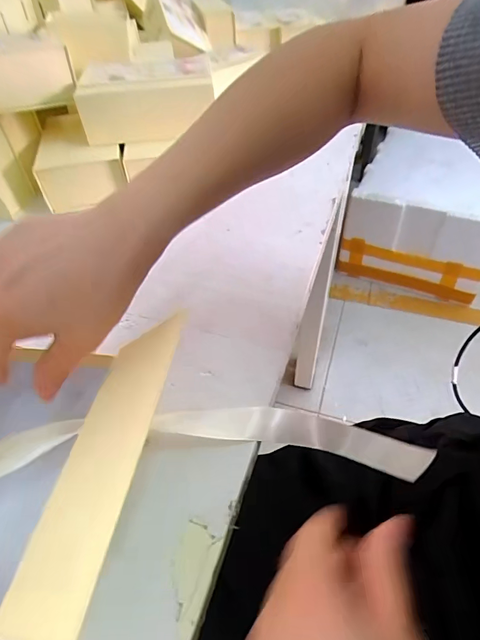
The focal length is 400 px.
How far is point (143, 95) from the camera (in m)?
0.455
